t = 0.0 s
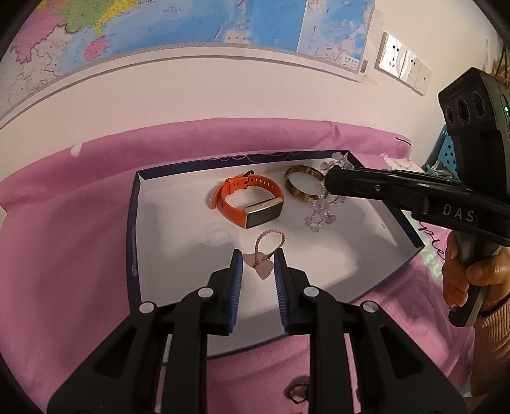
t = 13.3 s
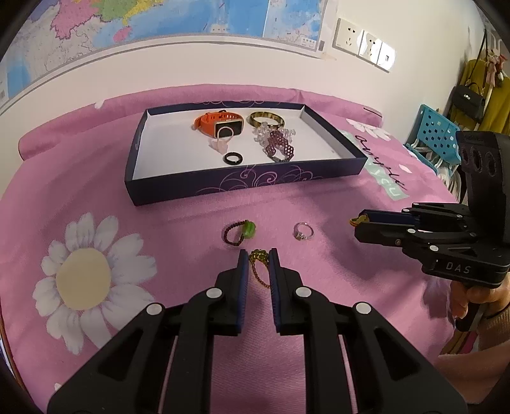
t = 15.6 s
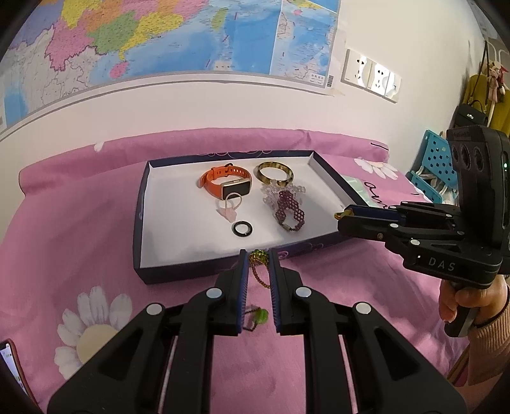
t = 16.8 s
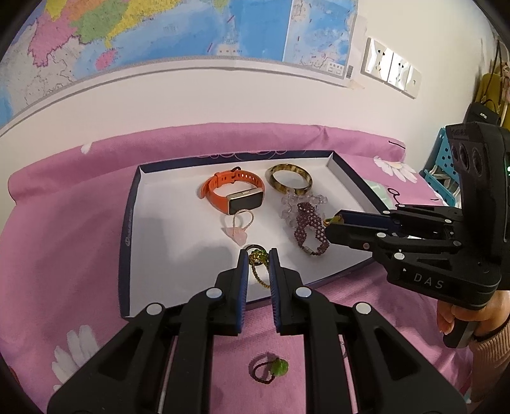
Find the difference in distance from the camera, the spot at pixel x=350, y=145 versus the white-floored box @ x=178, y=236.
About 20.2cm.
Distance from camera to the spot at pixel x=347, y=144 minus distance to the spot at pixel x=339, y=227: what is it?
About 23.4cm.
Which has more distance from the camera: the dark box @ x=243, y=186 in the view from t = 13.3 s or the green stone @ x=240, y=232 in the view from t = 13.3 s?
The dark box.
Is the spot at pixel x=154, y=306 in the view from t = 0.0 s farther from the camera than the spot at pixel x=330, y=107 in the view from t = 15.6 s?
No.
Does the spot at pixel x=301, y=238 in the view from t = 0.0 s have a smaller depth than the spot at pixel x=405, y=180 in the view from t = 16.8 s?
Yes.
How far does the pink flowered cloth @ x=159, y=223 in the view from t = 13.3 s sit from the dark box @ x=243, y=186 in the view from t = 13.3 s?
About 8.9cm.
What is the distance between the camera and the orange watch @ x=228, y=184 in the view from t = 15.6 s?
About 24.7cm.
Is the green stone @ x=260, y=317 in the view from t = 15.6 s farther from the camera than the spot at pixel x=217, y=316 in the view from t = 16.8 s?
Yes.
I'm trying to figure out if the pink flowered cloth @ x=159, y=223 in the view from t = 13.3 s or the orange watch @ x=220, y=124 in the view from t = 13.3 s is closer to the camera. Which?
The pink flowered cloth.
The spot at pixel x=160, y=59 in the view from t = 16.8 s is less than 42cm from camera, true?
Yes.
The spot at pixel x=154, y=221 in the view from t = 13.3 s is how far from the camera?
About 15.8cm.
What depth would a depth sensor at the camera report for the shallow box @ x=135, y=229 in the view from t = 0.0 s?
About 14.8cm.
